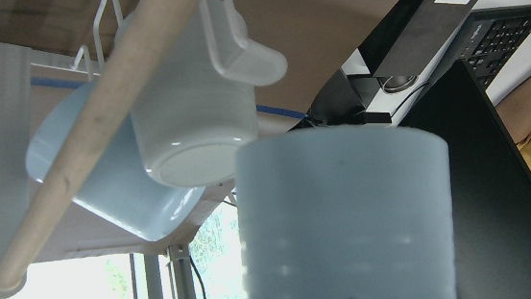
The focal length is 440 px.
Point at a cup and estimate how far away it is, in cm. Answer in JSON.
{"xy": [347, 205], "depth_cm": 11.1}
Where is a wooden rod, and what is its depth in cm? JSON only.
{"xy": [165, 8], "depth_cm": 11.7}
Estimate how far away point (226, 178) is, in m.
0.239
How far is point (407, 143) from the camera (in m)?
0.120
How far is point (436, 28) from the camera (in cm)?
53.6
